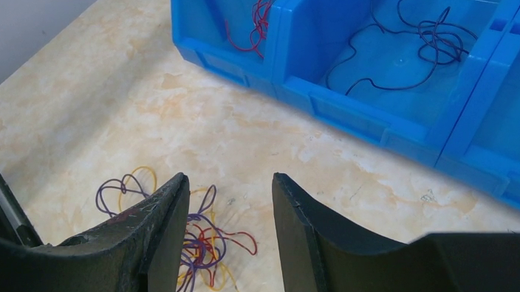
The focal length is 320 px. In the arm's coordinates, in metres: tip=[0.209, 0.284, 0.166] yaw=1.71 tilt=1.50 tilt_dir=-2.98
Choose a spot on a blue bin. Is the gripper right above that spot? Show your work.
Blue bin: at (508, 131)
Where the gripper would land: (288, 261)
Offset right in the picture ≈ 0.198 m
Offset up in the picture ≈ 0.089 m
Picture right, in the arm's axes = (cos(yaw), sin(yaw)) = (cos(1.71), sin(1.71)) = (-0.139, 0.990)
Picture up, in the arm's axes = (-sin(yaw), cos(yaw)) = (-0.990, -0.139)
Move = offset right × picture right + offset up × picture up = 0.198 × (-0.139, 0.990) + 0.089 × (-0.990, -0.139) = (-0.116, 0.184) m
New position = tip + move = (0.209, 0.284) + (-0.116, 0.184) = (0.093, 0.468) m
Distance to move = √((-0.116)² + 0.184²) = 0.218 m
Lined up (within 0.02 m)? 0.218 ≥ 0.02, so no
